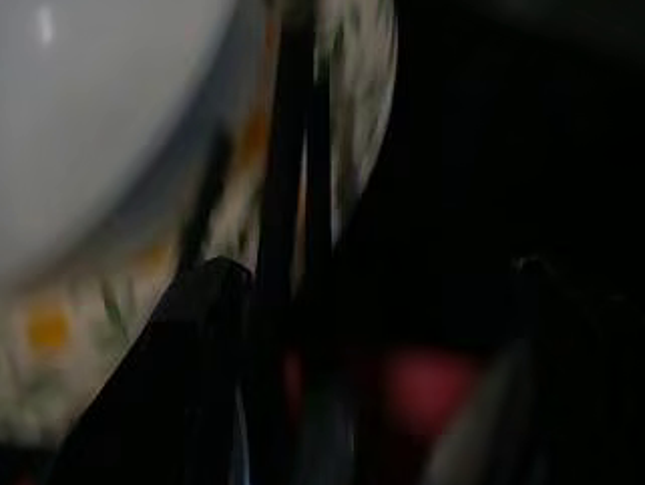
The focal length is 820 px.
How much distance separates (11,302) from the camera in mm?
242

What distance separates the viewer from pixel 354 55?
0.22 m

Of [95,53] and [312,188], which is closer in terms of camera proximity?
[312,188]

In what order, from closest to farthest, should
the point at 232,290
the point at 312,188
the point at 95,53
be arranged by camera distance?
the point at 232,290, the point at 312,188, the point at 95,53

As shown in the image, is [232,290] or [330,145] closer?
[232,290]

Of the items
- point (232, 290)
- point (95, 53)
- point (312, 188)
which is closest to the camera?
point (232, 290)

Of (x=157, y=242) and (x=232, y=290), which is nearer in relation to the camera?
(x=232, y=290)

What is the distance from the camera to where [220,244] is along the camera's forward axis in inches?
8.27

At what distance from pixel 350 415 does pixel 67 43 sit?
18.5cm

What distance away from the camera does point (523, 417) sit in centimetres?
8.8

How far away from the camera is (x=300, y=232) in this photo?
176 millimetres

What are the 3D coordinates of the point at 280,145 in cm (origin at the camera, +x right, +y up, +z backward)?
(-1.0, 2.3, -19.4)

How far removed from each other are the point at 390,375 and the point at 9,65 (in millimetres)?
185

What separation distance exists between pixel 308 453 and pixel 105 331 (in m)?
0.12

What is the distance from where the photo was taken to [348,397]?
0.13 meters

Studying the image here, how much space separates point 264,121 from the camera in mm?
214

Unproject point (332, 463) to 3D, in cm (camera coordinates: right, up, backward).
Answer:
(0.1, -3.2, -12.3)

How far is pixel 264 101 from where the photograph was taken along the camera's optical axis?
217 millimetres

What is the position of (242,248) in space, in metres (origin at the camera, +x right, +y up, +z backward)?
(-0.021, -0.001, -0.210)

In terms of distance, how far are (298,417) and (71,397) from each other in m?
0.11

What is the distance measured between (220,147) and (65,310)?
2.86 inches

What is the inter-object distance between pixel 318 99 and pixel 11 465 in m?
0.13

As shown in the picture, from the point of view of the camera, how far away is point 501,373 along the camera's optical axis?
0.319 feet
